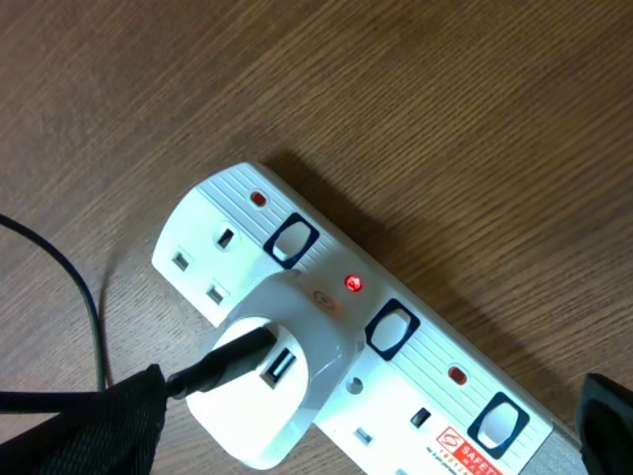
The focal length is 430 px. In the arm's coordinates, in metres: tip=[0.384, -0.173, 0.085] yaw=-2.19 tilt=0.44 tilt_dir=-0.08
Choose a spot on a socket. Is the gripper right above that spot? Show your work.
Socket: at (402, 383)
Spot straight below the gripper: (417, 315)
Gap right in the picture ≈ -0.004 m
Gap up in the picture ≈ -0.025 m
Picture right, in the arm's axes = (cos(yaw), sin(yaw)) = (cos(-2.19), sin(-2.19)) = (-0.580, -0.814)
Picture up, in the arm's axes = (-sin(yaw), cos(yaw)) = (0.814, -0.580)
Move = gap right × picture right + gap up × picture up = -0.004 × (-0.580, -0.814) + (-0.025) × (0.814, -0.580) = (-0.018, 0.018) m
Target = tip + move = (0.384, -0.173) + (-0.018, 0.018) = (0.366, -0.155) m
Distance to move = √((-0.018)² + 0.018²) = 0.025 m
Lined up (within 0.02 m)? 0.025 ≥ 0.02, so no
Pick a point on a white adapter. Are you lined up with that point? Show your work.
White adapter: at (277, 370)
Spot straight below the gripper: (417, 315)
Gap right in the picture ≈ -0.041 m
Gap up in the picture ≈ -0.012 m
Picture right, in the arm's axes = (cos(yaw), sin(yaw)) = (cos(-2.19), sin(-2.19)) = (-0.580, -0.814)
Picture up, in the arm's axes = (-sin(yaw), cos(yaw)) = (0.814, -0.580)
Move = gap right × picture right + gap up × picture up = -0.041 × (-0.580, -0.814) + (-0.012) × (0.814, -0.580) = (0.014, 0.040) m
Target = tip + move = (0.384, -0.173) + (0.014, 0.040) = (0.398, -0.133) m
Distance to move = √(0.014² + 0.040²) = 0.042 m
Lined up (within 0.02 m)? 0.042 ≥ 0.02, so no
